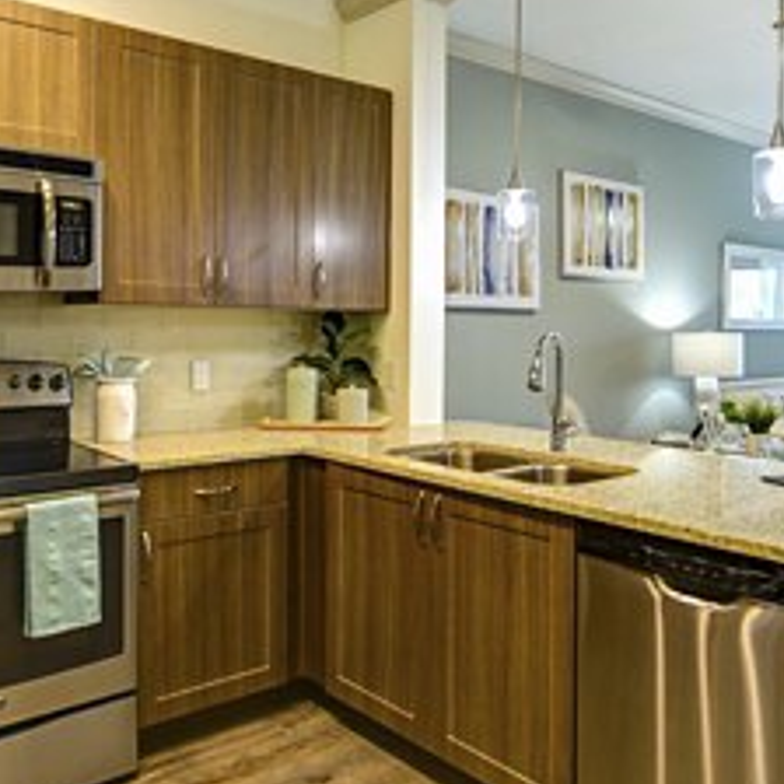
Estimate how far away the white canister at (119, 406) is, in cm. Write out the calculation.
Edge pixels: (116, 377), (116, 444)
Real span ≈ 23.2 cm
Span in the image = 444 − 377 = 67 px
Focal length ≈ 880 px
Distance from the camera = focal length × real span ÷ span in the image = 880 × 23.2 ÷ 67 = 304.7 cm
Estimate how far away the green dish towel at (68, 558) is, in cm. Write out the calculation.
Edge pixels: (65, 496), (64, 634)
Real span ≈ 36.5 cm
Span in the image = √((65 − 64)² + (634 − 496)²) = 138 px
Distance from the camera = focal length × real span ÷ span in the image = 880 × 36.5 ÷ 138 = 232.8 cm
